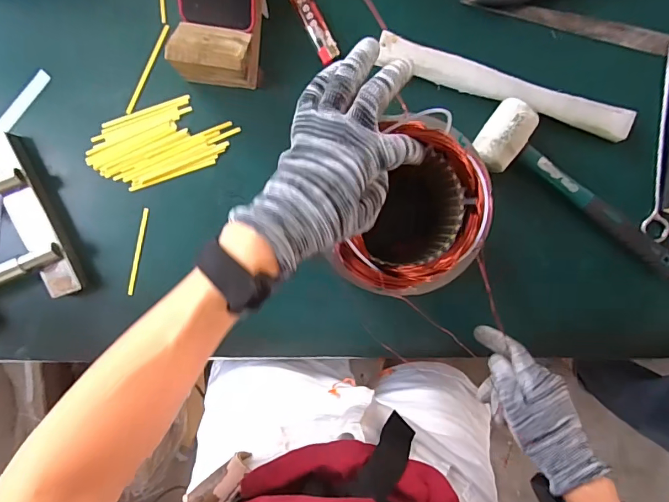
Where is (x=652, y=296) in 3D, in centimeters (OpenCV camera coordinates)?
(40.2, 6.0, 55.2)

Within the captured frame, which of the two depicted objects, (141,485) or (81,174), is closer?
(81,174)

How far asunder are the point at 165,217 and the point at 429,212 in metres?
0.318

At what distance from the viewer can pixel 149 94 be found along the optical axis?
524 mm

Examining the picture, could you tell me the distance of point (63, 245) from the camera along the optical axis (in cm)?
51.3

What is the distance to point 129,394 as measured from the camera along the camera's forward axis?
0.841ft

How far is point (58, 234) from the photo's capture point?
20.25 inches

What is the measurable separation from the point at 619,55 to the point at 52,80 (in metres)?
0.649

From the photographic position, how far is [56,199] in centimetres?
53.0

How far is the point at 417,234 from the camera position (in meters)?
0.529

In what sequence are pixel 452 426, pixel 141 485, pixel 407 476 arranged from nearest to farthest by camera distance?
pixel 407 476 → pixel 452 426 → pixel 141 485

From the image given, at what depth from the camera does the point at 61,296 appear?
1.681 ft

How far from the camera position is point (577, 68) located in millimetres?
522

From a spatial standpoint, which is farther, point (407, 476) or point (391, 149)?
point (407, 476)

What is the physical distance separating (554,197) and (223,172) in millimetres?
391

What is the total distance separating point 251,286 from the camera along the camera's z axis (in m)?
0.275

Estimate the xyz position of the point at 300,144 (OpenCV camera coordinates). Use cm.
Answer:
(-2.5, -7.6, 32.4)

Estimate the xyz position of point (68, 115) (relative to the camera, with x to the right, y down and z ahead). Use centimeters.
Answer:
(-31.5, -15.9, 52.8)

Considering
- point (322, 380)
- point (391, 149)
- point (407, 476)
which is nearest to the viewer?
point (391, 149)

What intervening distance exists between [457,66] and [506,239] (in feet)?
0.714

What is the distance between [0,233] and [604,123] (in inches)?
28.56

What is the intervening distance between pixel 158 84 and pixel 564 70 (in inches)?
18.48

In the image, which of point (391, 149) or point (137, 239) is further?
point (137, 239)
